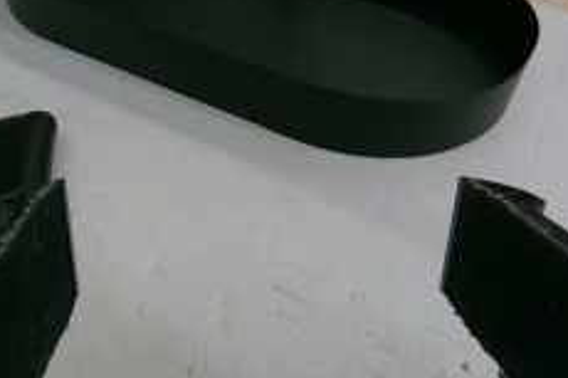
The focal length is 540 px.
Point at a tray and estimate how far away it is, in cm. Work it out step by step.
Position in the image: (361, 45)
Edge pixels: (77, 50), (532, 50)
Size in pixels = 532 − 77 = 455 px
Actual size ≈ 21.9 cm
Distance = focal length × actual size / size in pixels = 540 × 21.9 / 455 = 26.0 cm
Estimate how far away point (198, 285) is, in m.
0.188
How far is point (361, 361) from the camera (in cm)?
17.1
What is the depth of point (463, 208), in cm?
10.8
